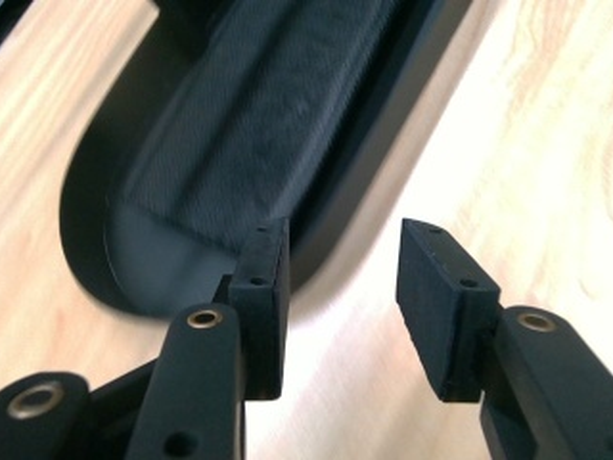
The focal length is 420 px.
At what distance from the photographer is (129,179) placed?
243mm

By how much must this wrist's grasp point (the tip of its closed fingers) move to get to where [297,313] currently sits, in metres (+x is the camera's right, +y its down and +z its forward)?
(-0.013, 0.029, 0.069)

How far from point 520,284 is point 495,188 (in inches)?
1.60

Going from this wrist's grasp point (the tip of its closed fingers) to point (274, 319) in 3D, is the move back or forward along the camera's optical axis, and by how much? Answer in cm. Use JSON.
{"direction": "back", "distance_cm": 3.7}

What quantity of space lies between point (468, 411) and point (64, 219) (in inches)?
7.97

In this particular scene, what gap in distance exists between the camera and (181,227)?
0.220 metres

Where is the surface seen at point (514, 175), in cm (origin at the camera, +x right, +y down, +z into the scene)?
(8.5, -2.2, 17.1)

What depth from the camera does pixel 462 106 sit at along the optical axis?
189 mm

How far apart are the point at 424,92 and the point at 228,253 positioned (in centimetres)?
12.2

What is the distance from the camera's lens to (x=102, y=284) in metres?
0.205

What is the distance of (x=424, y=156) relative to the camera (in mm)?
187

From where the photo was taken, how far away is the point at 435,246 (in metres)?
0.091

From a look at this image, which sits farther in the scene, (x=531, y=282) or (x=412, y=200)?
(x=412, y=200)

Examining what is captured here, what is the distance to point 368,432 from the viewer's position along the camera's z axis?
157mm

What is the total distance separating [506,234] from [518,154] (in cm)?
3.6

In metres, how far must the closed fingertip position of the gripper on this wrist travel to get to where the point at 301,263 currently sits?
0.060

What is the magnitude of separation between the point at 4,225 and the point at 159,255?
0.444 ft

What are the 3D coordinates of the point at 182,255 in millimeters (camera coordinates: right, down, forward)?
(-64, 13, 214)

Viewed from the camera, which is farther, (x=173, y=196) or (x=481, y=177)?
(x=173, y=196)

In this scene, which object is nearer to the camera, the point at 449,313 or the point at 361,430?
the point at 449,313

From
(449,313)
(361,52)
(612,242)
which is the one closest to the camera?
(449,313)

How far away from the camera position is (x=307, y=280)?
0.184 metres

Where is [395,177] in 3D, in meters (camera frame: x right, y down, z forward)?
(0.040, -0.024, 0.189)

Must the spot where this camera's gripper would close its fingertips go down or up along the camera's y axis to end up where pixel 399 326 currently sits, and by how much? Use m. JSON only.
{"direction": "down", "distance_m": 0.031}

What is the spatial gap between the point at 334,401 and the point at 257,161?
0.397ft

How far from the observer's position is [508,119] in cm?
18.0

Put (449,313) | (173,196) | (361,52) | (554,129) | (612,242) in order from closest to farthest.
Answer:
(449,313)
(612,242)
(554,129)
(361,52)
(173,196)
